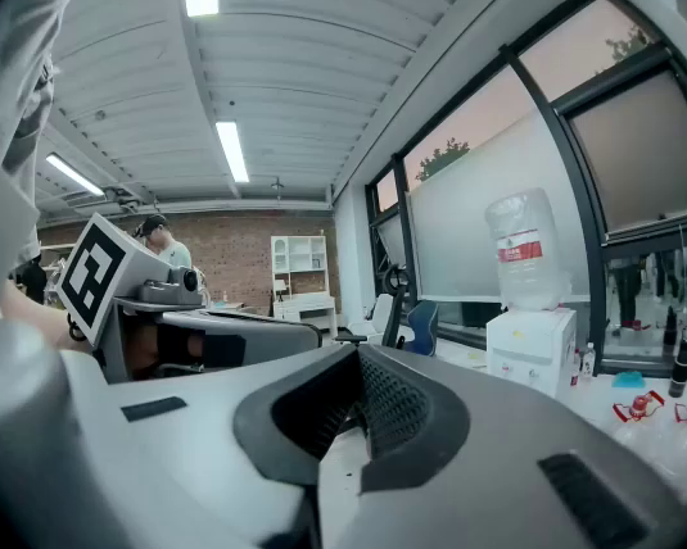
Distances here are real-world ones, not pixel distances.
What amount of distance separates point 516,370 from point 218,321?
918 mm

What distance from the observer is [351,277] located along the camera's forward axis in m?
3.328

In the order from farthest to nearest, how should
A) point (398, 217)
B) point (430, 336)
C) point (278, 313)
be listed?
point (278, 313) > point (398, 217) > point (430, 336)

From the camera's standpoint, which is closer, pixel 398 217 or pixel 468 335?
pixel 468 335

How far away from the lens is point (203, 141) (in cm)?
182.0

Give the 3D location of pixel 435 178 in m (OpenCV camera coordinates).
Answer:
(0.943, -0.974, 1.707)

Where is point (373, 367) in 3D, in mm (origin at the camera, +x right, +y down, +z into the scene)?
(14, 48, 95)

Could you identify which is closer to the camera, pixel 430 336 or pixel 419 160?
pixel 430 336

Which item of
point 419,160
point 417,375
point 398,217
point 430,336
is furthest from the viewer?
point 398,217

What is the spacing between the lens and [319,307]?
11.412ft

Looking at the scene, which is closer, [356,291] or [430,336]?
[430,336]

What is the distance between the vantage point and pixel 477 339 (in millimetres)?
1427

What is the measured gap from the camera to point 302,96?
1489mm

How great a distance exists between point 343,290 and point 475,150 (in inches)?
121.08

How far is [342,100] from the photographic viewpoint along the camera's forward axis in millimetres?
1588

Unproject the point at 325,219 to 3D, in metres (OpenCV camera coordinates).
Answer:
(-0.380, -1.115, 3.881)

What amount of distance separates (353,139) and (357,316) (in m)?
2.719

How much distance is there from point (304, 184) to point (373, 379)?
150.71 inches

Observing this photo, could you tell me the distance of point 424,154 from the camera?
1812 millimetres

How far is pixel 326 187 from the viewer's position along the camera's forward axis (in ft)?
12.040

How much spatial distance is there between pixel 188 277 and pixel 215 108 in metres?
2.458

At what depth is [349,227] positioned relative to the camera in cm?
322.1

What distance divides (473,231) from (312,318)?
293.7 cm
